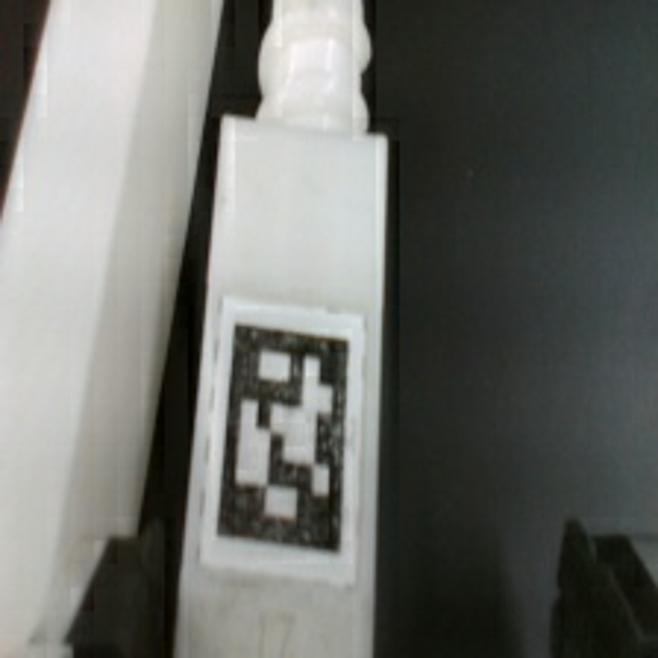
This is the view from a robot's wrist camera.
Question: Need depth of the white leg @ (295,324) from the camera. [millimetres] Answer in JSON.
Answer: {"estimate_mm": 80}

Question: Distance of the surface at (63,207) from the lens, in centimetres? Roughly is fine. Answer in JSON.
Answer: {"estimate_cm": 8}

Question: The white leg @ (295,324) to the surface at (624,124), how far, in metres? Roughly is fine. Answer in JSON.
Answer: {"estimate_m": 0.09}

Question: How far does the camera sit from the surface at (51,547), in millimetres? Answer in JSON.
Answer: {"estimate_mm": 73}

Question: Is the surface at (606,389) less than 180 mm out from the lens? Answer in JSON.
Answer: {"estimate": true}

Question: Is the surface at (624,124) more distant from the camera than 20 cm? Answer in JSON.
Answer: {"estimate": false}

